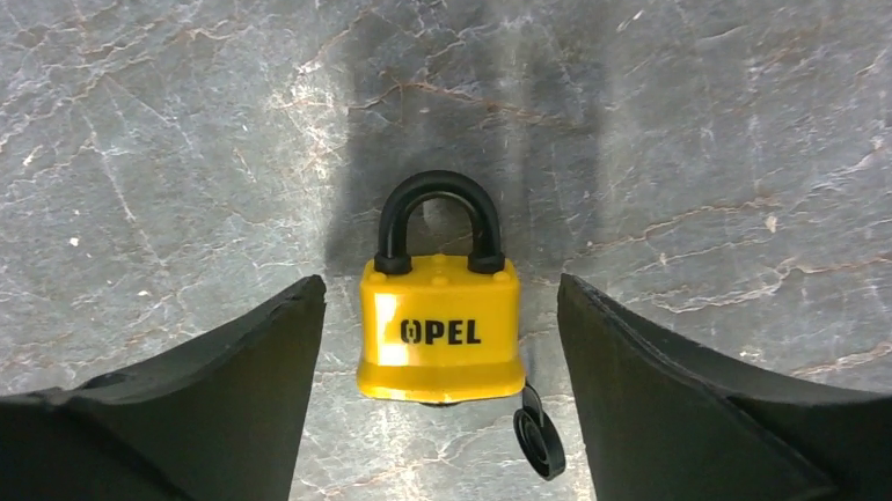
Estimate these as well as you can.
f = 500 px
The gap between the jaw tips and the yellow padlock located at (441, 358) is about 2 centimeters.
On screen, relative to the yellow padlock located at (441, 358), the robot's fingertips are higher.
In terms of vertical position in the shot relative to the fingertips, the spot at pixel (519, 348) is further down.
